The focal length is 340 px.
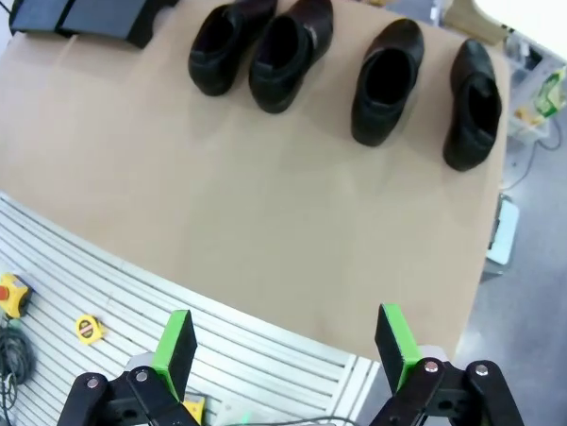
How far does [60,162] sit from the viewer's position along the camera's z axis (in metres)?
0.543

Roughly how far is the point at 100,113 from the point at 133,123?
0.275 feet

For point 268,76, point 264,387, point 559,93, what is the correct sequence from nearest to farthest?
point 268,76 → point 264,387 → point 559,93

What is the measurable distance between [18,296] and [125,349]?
0.291 m

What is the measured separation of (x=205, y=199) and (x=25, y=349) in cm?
60.1

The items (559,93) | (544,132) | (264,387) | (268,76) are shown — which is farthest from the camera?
(544,132)

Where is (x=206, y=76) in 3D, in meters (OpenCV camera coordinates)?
(-0.117, -0.207, 0.485)

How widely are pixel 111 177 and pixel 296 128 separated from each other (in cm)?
31.8

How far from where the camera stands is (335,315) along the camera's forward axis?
461mm

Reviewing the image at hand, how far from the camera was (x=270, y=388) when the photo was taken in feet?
1.869

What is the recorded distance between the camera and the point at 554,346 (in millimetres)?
1204

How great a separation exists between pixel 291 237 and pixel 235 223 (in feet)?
0.275

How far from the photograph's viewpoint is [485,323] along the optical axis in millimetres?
1269

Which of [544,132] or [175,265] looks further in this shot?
[544,132]

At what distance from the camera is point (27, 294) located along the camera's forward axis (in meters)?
0.635

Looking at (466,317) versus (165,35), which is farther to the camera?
(165,35)

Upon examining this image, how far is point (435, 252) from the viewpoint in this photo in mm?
469

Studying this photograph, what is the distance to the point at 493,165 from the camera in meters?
0.490

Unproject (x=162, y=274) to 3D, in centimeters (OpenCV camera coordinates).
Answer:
(-18.1, 9.2, 48.8)

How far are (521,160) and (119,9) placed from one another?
172.3 centimetres

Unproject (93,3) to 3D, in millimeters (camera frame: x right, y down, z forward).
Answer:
(-388, -432, 533)

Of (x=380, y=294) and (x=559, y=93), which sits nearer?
(x=380, y=294)

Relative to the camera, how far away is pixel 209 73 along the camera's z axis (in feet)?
1.569
